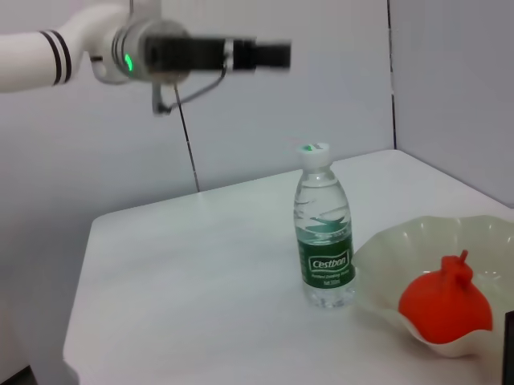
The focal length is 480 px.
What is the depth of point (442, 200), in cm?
74.4
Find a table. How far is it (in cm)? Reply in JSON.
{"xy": [217, 273], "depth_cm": 64.4}
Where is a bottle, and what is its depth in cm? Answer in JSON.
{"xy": [324, 241], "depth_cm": 50.0}
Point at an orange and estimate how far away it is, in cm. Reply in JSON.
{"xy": [445, 301], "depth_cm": 43.2}
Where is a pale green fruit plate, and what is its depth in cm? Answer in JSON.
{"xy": [384, 259], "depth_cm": 54.0}
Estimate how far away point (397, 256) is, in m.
0.551
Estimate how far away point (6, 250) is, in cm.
88.4
